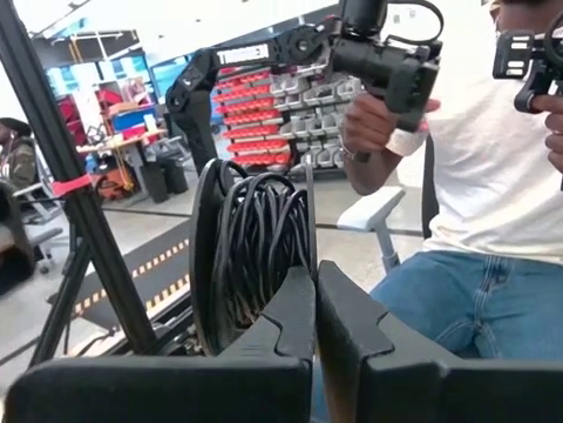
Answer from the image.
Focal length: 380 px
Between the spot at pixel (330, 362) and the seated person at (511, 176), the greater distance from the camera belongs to the seated person at (511, 176).
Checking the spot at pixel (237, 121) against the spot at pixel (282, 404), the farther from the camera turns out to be the spot at pixel (237, 121).
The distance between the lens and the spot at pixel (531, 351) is 68 cm.
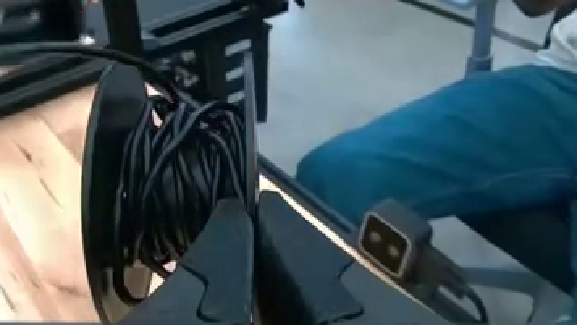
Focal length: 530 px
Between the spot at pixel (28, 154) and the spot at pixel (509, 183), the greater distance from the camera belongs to the spot at pixel (509, 183).
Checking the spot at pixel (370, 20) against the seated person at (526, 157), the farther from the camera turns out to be the spot at pixel (370, 20).
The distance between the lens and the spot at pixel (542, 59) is 93 cm.
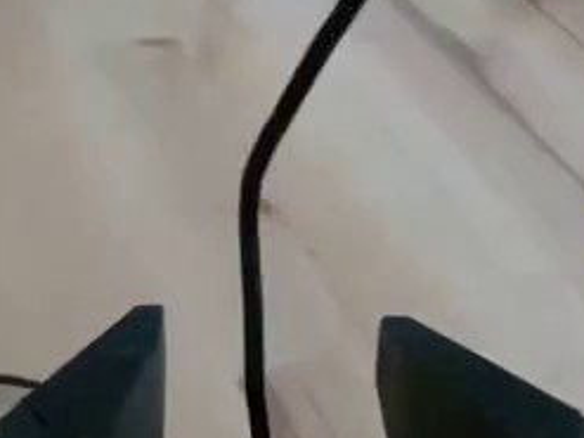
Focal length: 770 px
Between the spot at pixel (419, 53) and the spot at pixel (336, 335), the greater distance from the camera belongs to the spot at pixel (419, 53).
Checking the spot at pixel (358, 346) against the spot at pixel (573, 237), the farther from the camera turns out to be the spot at pixel (573, 237).
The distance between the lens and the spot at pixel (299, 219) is 26 cm.
